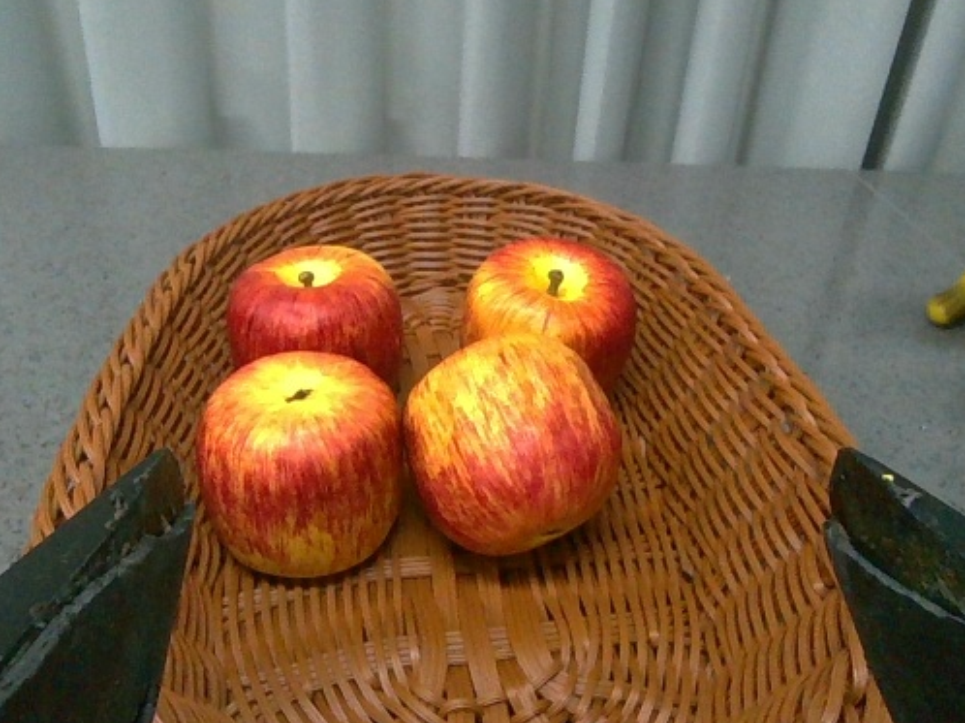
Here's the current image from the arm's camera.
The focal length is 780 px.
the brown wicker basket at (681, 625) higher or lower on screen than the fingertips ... Lower.
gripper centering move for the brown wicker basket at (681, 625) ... Right: 72 mm, down: 140 mm.
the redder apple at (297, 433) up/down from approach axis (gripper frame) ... Down: 80 mm.
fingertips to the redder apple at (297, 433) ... 137 mm.
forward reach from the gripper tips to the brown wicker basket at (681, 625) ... 80 mm.
